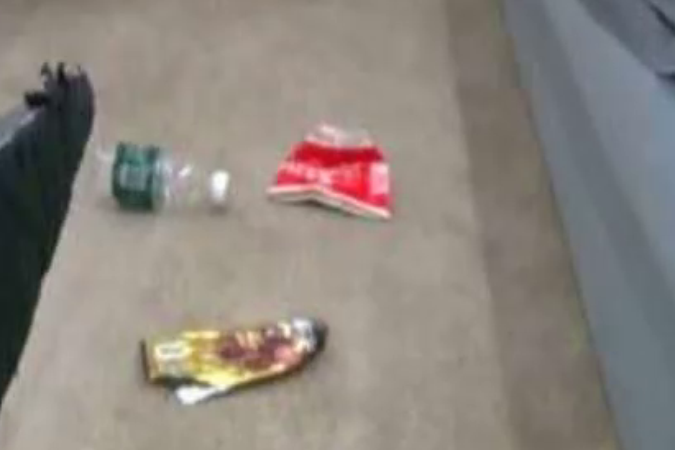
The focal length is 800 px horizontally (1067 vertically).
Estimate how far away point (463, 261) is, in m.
1.038
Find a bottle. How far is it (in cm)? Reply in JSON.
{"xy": [145, 178], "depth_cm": 104.6}
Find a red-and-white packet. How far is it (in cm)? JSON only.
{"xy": [337, 169], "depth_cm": 113.2}
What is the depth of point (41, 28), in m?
1.497
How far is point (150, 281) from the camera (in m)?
0.952
